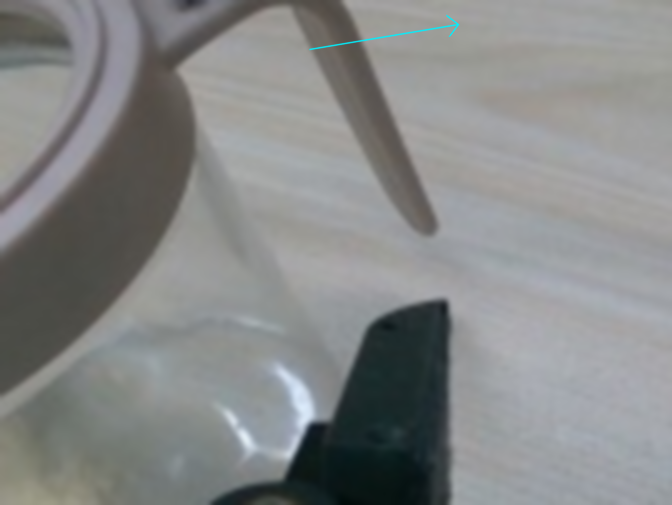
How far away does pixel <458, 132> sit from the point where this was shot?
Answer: Roughly 9 inches
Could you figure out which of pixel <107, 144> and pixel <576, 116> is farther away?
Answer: Pixel <576, 116>
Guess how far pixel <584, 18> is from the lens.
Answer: Roughly 10 inches
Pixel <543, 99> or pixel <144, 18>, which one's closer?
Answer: Pixel <144, 18>
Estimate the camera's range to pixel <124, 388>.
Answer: Roughly 8 inches
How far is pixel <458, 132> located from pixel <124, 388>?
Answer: Roughly 4 inches
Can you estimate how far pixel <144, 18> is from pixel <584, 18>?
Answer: Roughly 6 inches
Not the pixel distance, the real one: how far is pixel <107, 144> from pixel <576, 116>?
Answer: Roughly 6 inches
